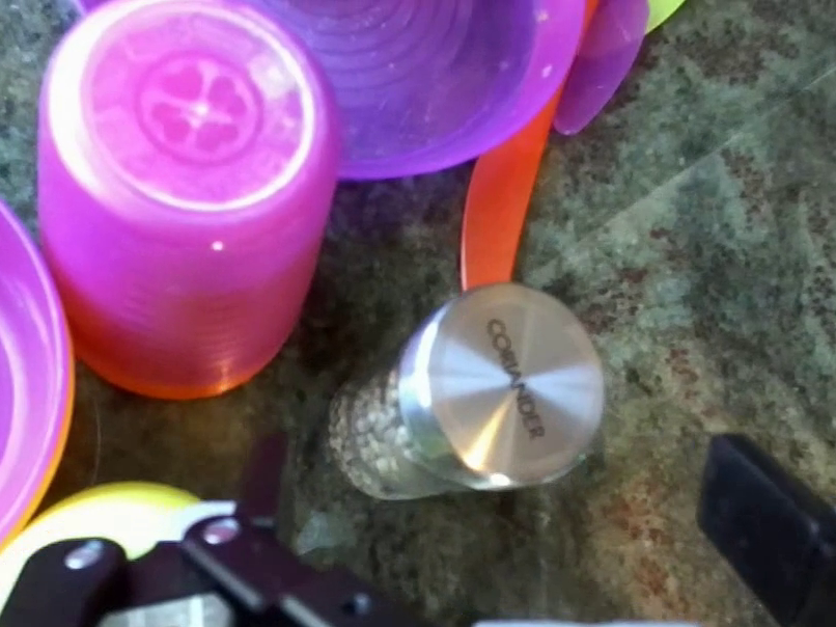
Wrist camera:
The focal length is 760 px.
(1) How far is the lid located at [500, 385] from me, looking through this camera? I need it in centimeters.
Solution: 15.9 cm
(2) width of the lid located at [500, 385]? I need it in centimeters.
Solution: 4.4 cm
